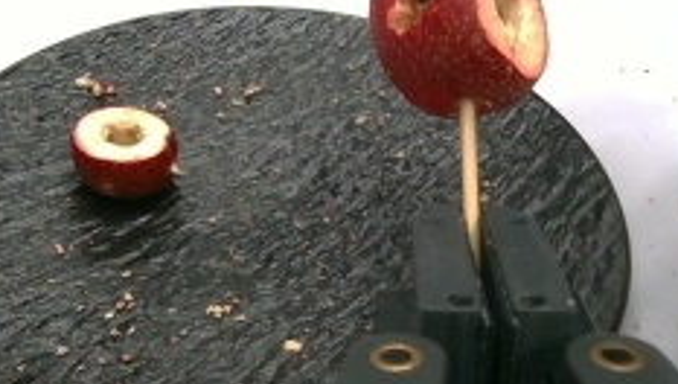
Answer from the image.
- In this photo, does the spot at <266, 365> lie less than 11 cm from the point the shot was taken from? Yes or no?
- no
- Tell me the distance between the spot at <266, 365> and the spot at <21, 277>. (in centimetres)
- roughly 6.5 cm
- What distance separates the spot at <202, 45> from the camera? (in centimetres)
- roughly 25.7 cm
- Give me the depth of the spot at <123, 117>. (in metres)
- roughly 0.200 m
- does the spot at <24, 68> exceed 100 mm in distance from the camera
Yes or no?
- yes
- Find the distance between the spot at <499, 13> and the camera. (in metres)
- roughly 0.084 m
